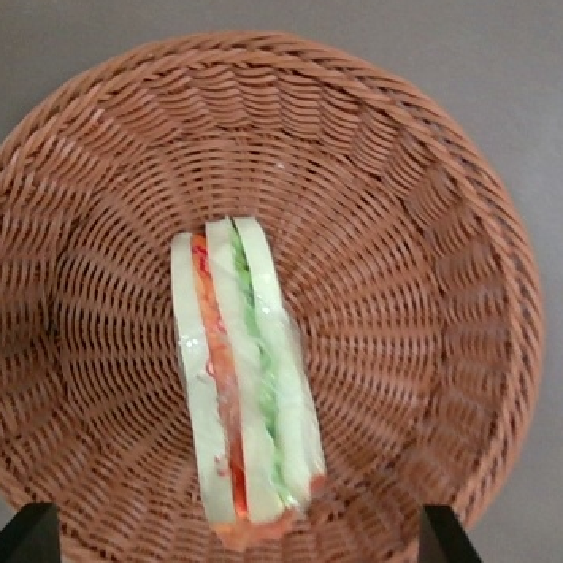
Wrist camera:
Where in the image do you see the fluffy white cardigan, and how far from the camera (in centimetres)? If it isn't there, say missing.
missing

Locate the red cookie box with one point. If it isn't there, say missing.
missing

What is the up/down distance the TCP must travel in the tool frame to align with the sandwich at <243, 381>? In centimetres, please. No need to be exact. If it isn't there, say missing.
1 cm up.

